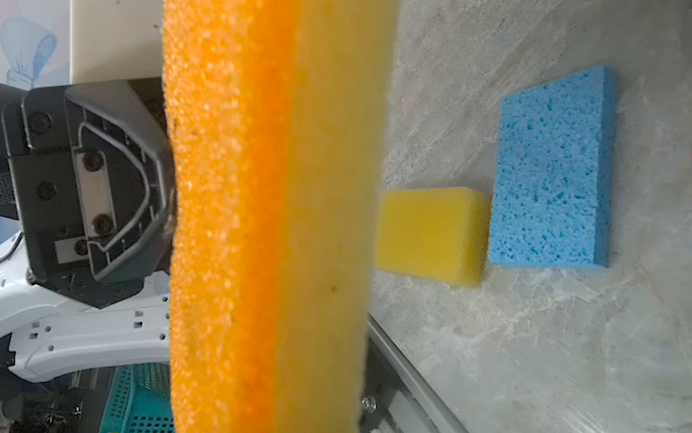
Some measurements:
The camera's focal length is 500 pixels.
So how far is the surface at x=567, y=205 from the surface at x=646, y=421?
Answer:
around 12.1 cm
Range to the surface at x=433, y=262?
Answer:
around 41.6 cm
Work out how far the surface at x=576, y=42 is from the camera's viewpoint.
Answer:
around 38.5 cm
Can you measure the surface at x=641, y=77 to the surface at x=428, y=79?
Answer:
around 20.1 cm
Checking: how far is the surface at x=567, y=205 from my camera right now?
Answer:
around 34.6 cm
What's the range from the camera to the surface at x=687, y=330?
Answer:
around 29.4 cm
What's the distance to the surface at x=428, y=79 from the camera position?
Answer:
around 50.9 cm
